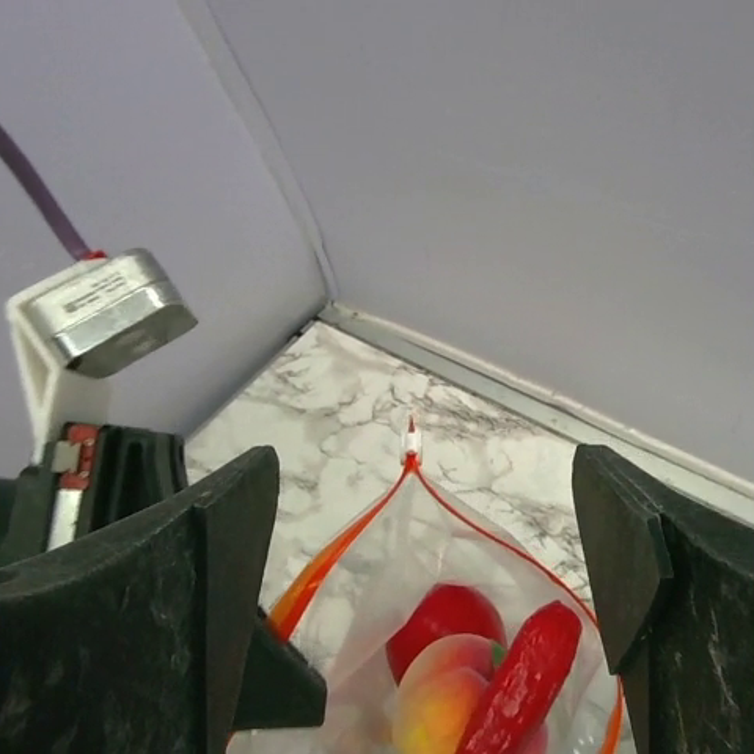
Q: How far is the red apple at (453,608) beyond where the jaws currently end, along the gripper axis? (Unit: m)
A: 0.057 m.
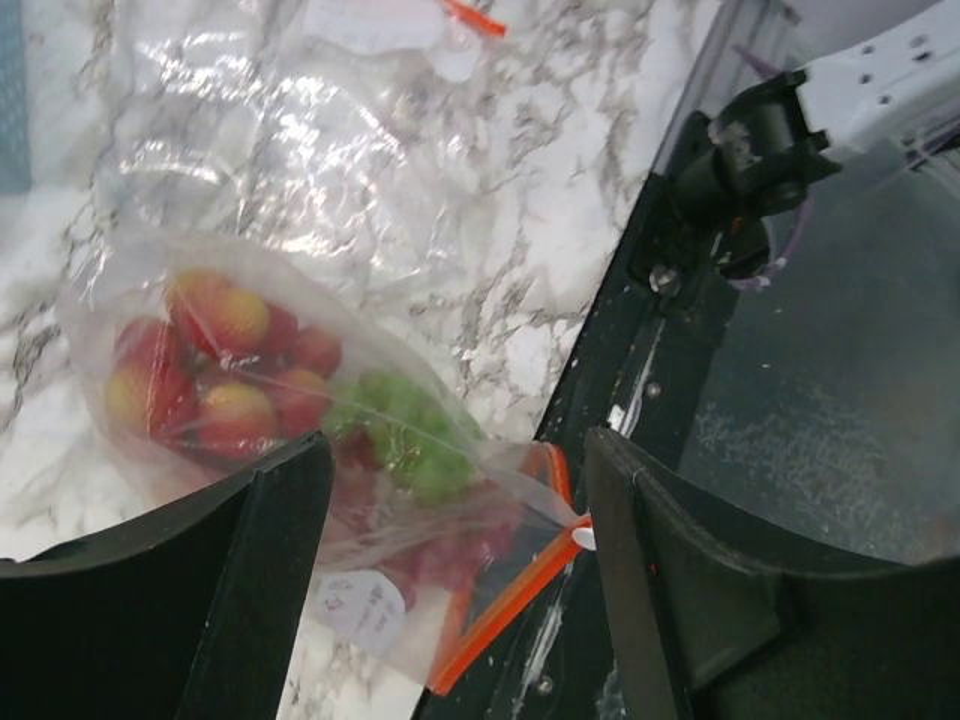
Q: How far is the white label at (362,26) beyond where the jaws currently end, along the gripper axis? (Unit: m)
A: 0.396 m.
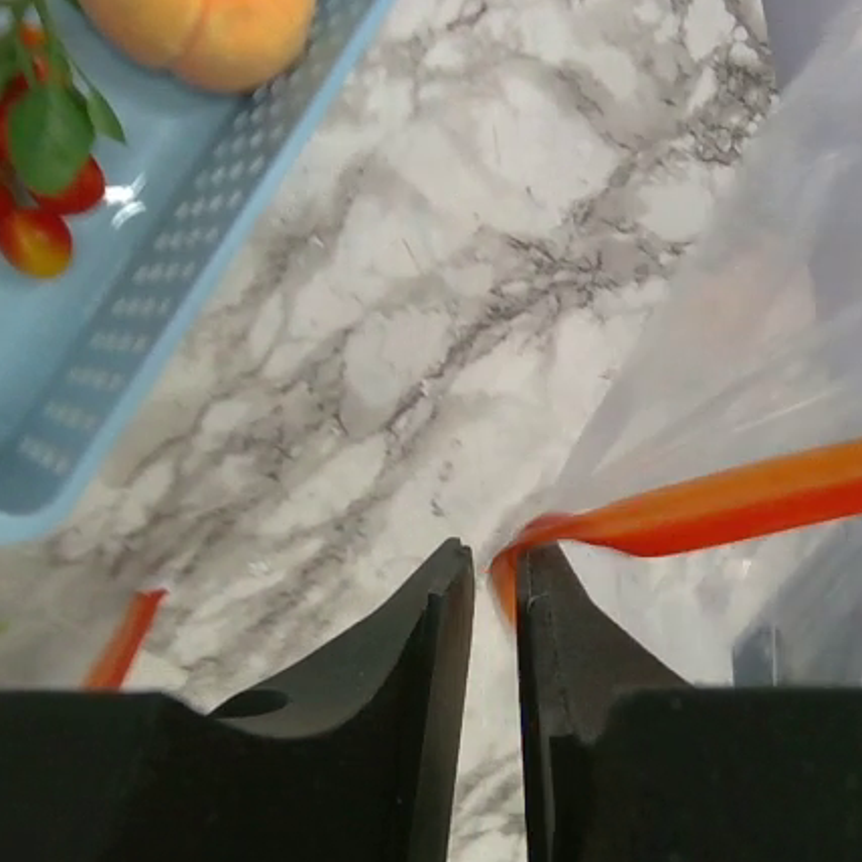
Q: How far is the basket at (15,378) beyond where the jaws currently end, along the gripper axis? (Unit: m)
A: 0.127 m.
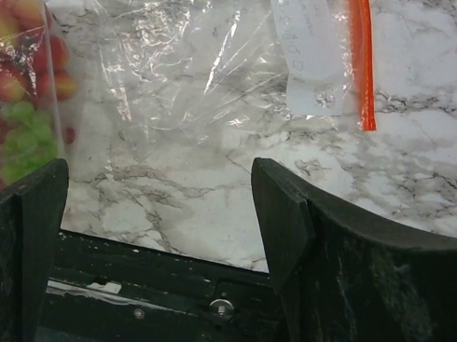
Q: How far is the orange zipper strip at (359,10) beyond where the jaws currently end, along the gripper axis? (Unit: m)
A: 0.226 m.
